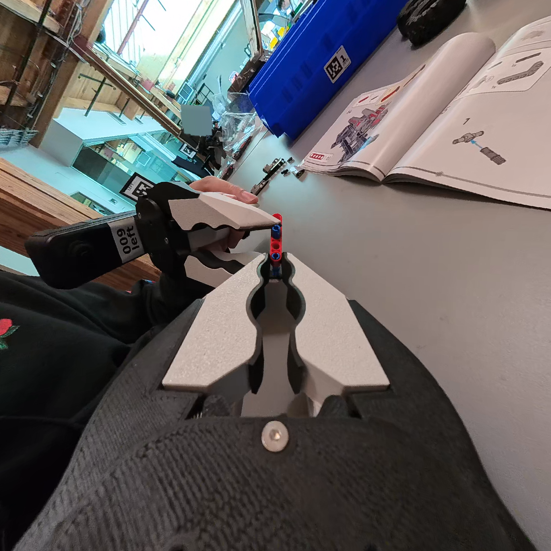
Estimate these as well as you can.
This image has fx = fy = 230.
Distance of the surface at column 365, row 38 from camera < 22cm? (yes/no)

no

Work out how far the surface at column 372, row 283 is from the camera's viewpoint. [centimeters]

15.7

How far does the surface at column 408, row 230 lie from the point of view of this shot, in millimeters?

158

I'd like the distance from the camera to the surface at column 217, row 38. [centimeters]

472.7

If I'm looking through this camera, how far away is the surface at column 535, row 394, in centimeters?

8.3

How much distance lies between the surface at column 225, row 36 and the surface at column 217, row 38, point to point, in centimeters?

17.5

